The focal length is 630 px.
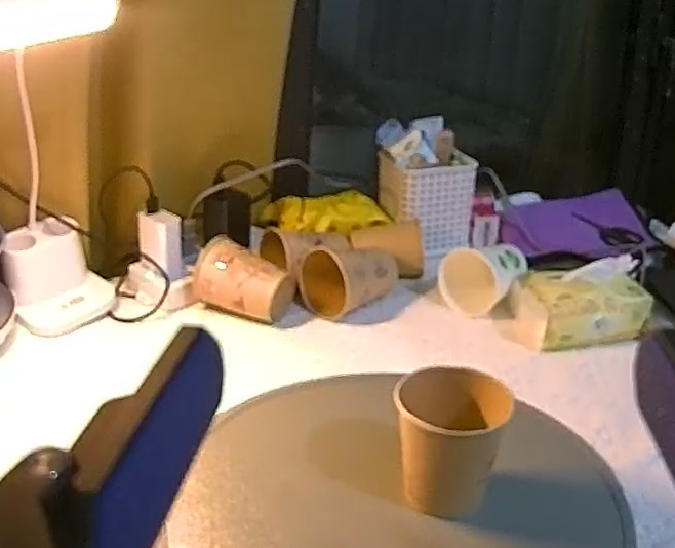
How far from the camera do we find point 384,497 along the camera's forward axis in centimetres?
40.4

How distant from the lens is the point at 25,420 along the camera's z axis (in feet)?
1.44

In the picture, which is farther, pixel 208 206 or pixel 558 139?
pixel 558 139

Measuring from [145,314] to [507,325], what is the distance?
36.0 centimetres

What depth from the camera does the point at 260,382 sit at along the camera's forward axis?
52.5 centimetres

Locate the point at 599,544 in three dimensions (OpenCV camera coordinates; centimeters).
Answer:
(15.9, 18.0, 35.3)

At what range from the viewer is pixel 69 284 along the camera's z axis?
23.49 inches

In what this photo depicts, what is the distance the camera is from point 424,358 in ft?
1.87

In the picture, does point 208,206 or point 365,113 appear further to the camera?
point 365,113

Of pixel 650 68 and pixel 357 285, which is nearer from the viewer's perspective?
pixel 357 285

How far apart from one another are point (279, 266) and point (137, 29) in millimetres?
285

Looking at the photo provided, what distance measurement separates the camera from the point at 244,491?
40.4cm

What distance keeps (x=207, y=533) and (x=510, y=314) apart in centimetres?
39.9

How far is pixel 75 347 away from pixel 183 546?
25.6 centimetres

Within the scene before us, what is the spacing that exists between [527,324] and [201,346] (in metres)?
0.53

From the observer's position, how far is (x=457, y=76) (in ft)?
3.28

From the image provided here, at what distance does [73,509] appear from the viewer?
7.7 cm

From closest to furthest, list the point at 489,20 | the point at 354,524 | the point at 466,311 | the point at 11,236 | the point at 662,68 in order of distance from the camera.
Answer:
the point at 354,524 < the point at 11,236 < the point at 466,311 < the point at 489,20 < the point at 662,68

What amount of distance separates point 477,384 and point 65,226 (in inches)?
16.93

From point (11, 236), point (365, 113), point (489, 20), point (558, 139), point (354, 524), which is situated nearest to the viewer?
point (354, 524)

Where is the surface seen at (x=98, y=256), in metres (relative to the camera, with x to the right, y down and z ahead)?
(-0.257, -0.013, 0.642)

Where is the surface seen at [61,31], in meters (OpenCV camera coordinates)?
(-0.211, -0.170, 0.411)

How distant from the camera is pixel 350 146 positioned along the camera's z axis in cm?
87.4
